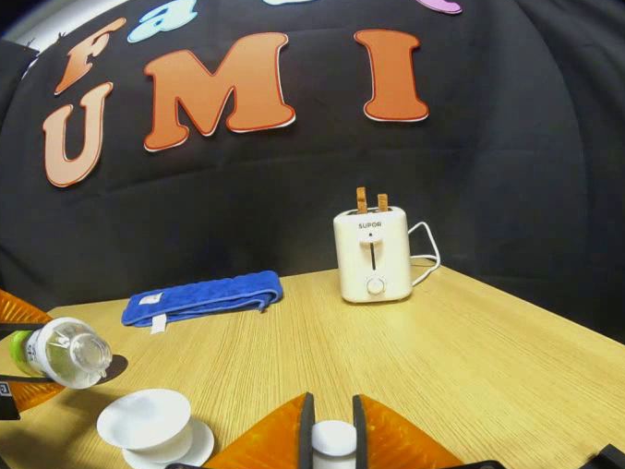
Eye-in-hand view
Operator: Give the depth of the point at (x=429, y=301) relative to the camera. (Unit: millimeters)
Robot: The depth at the point at (x=429, y=301) is 471 mm.
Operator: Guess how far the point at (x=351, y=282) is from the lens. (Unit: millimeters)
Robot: From where the picture was taken, the point at (x=351, y=282) is about 520 mm away.
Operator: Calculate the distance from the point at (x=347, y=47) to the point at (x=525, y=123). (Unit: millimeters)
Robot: The direct distance between the point at (x=347, y=47) and the point at (x=525, y=123) works out to 521 mm.
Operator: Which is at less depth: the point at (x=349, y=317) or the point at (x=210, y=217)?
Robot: Comparing how far the point at (x=349, y=317) and the point at (x=210, y=217) are from the camera, the nearer is the point at (x=349, y=317).
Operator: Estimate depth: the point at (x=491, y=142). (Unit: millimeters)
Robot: Relative to the camera, the point at (x=491, y=142) sits at a depth of 673 mm.
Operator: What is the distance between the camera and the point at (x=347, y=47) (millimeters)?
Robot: The camera sees the point at (x=347, y=47) at a depth of 656 mm.
